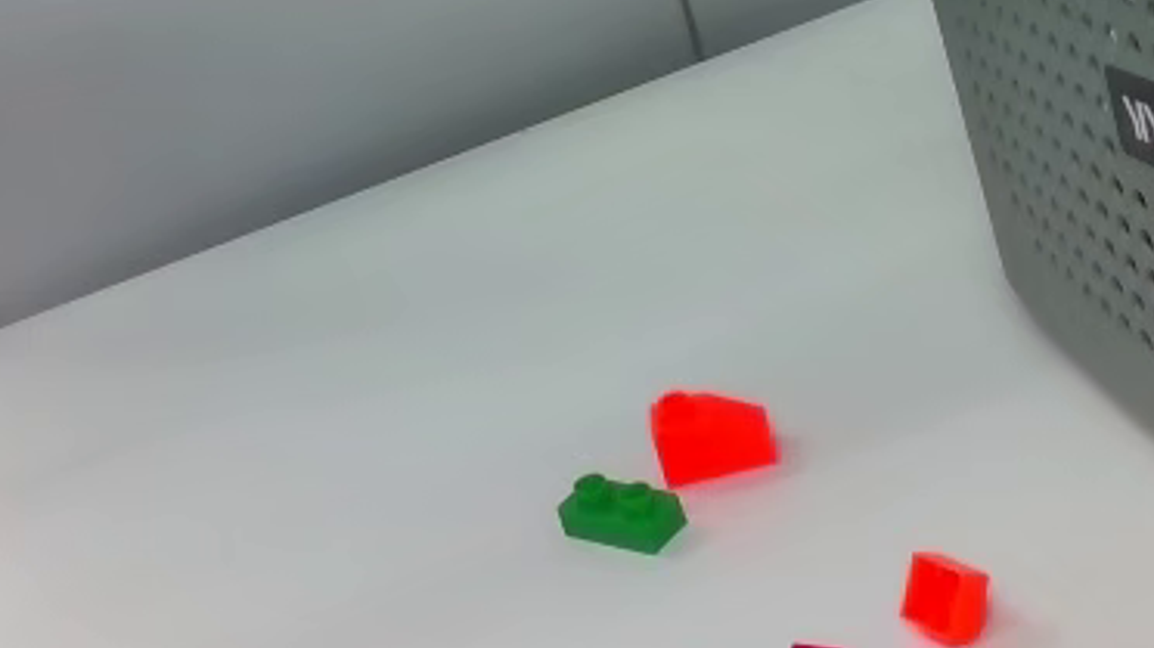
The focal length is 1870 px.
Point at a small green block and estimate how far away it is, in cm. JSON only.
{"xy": [634, 516], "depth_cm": 50.8}
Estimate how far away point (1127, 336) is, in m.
0.48
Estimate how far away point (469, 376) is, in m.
0.63
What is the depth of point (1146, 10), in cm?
39.6
